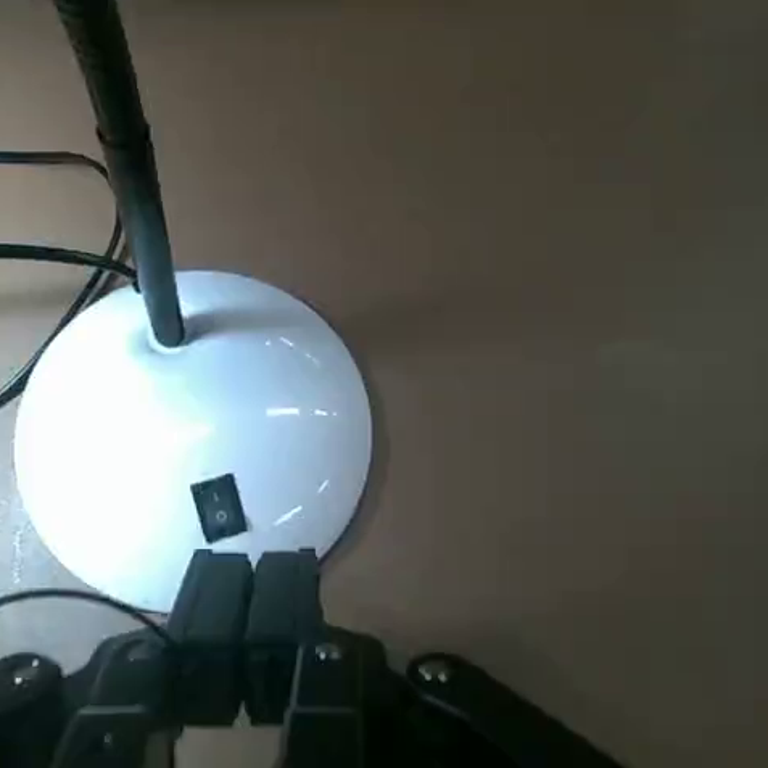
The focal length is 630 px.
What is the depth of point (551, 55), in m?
0.34
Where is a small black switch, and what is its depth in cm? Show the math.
Position in the image: (216, 498)
Edge pixels: (211, 480), (227, 536)
Size in the image = sqrt((227 - 211)^2 + (536 - 480)^2) = 58 px
Physical size: about 2.0 cm
Depth = focal length * physical size / size in the image = 630 * 2.0 / 58 = 21.7 cm
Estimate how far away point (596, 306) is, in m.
0.29
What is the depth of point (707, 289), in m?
0.29
